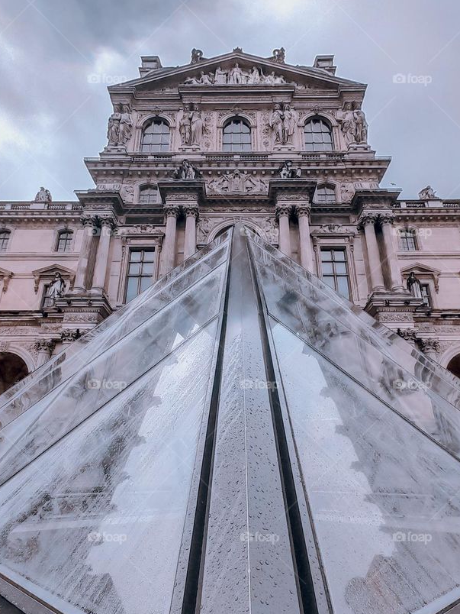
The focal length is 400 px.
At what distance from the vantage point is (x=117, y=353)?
2.52 m

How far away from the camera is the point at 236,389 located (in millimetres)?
1514

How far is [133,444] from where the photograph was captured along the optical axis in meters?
1.58

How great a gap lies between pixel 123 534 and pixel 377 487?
0.84 meters

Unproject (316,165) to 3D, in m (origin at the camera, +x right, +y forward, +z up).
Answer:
(3.59, 16.99, 5.75)

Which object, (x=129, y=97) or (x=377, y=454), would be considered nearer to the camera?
(x=377, y=454)

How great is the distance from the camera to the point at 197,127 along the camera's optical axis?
18315mm

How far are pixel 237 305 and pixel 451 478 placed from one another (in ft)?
4.73

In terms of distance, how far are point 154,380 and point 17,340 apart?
53.9 ft

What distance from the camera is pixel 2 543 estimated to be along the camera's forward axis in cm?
139

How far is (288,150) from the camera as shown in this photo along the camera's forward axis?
17503mm

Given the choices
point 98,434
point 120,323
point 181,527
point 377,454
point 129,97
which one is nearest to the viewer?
point 181,527

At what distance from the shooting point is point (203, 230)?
50.6 ft

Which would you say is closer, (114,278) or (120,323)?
(120,323)

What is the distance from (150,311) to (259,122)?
17.7 m

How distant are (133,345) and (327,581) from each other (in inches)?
74.2

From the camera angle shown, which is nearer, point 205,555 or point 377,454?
point 205,555

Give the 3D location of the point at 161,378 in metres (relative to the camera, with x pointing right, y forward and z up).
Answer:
(-0.34, 2.01, -0.36)

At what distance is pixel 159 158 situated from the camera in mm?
17550

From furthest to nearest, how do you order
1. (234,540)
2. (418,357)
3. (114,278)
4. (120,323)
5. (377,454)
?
(114,278) → (120,323) → (418,357) → (377,454) → (234,540)

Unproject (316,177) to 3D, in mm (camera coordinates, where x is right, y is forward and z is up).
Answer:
(3588, 16966, 5253)

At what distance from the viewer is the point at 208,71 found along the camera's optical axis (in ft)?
67.3

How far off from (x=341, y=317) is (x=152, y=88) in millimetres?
20559
